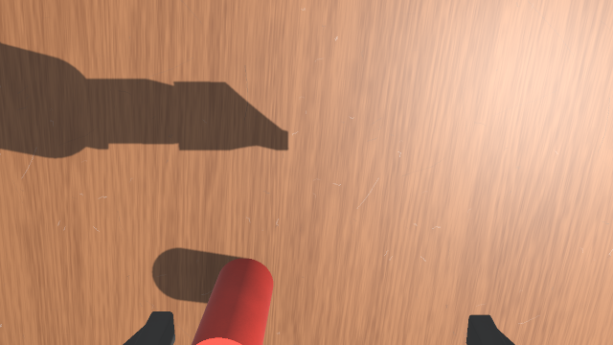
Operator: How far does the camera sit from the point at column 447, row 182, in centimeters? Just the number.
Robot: 30.5
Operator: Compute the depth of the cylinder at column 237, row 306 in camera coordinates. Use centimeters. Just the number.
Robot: 27.3
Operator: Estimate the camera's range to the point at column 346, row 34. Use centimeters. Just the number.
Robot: 28.2
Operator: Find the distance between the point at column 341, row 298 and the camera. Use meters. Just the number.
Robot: 0.329
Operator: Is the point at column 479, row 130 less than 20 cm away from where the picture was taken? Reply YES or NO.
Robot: NO.
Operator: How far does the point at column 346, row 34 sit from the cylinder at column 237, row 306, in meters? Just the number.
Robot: 0.151
